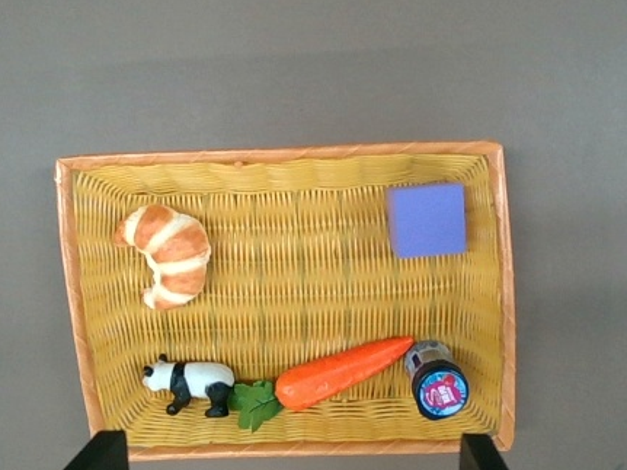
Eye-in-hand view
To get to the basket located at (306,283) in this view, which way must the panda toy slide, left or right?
right

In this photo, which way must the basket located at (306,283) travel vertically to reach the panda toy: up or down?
down

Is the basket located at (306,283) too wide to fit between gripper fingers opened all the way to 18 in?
nope

